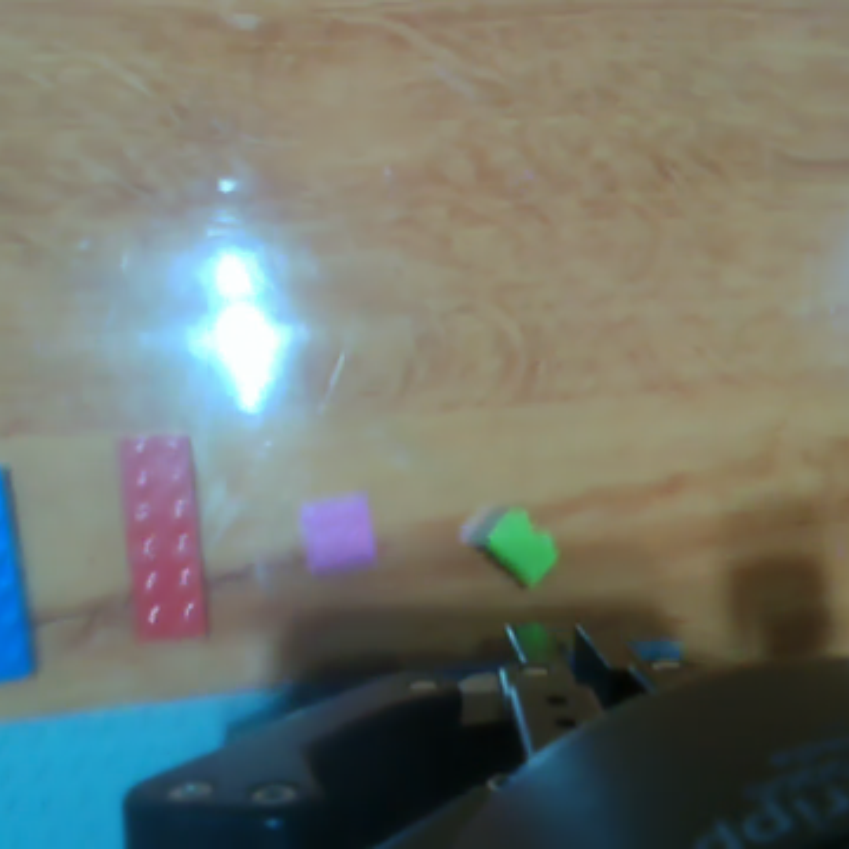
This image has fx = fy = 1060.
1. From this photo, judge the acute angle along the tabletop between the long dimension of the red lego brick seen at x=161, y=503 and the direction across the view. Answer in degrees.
84°
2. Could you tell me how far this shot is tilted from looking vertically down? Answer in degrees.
9°
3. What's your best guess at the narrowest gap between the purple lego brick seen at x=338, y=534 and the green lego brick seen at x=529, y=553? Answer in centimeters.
2.6 cm
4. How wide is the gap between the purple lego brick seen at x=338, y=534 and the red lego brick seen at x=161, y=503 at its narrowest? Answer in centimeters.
2.3 cm
